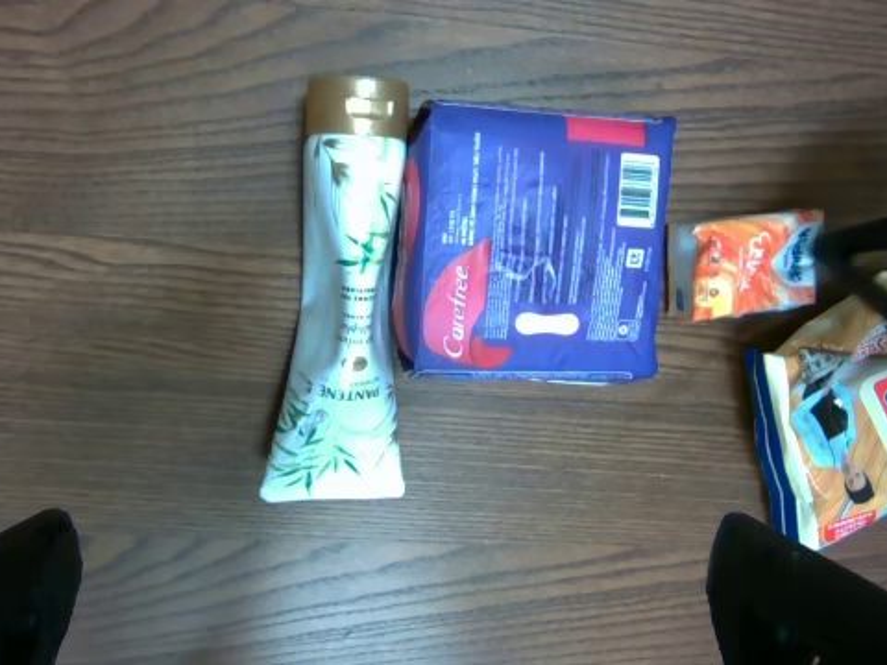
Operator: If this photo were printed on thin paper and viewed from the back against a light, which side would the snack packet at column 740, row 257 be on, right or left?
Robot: left
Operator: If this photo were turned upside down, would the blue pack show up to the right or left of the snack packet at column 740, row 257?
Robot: right
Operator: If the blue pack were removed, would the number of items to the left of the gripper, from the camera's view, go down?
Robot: no
